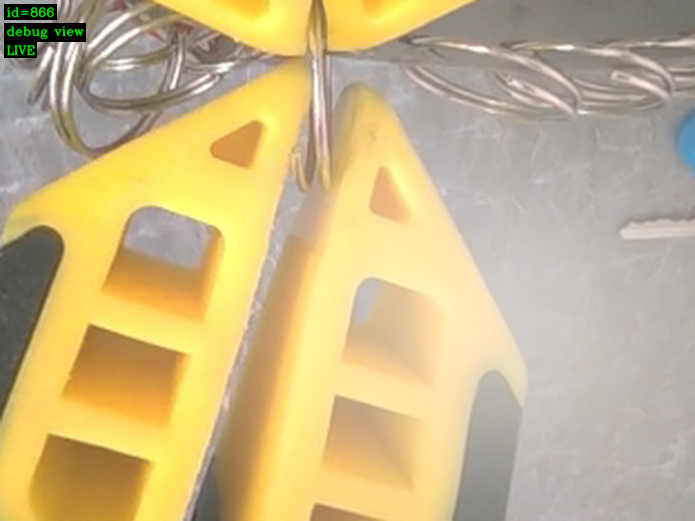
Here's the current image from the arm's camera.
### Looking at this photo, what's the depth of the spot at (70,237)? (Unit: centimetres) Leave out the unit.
8.5

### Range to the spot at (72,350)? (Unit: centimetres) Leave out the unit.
8.3

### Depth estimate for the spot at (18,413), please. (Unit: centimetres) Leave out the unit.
8.0

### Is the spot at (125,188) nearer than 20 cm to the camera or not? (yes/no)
Yes.

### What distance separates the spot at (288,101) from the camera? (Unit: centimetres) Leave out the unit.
9.5

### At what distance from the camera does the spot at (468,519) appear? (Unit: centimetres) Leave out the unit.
9.1

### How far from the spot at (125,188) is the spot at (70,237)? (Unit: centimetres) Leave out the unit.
0.7

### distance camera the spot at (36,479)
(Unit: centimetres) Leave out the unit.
8.2

